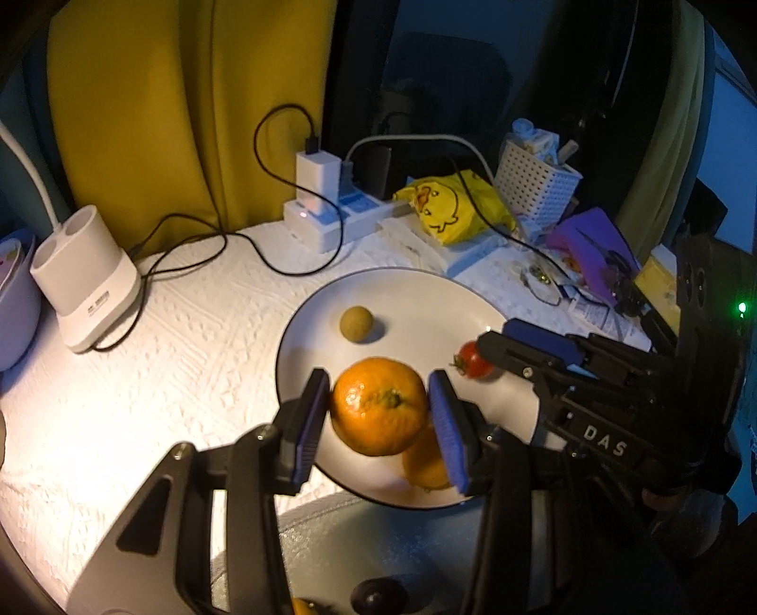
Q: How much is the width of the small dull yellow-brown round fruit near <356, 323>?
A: 2.3 centimetres
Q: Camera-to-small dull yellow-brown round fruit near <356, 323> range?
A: 19.7 centimetres
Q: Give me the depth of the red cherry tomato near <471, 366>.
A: 19.0 centimetres
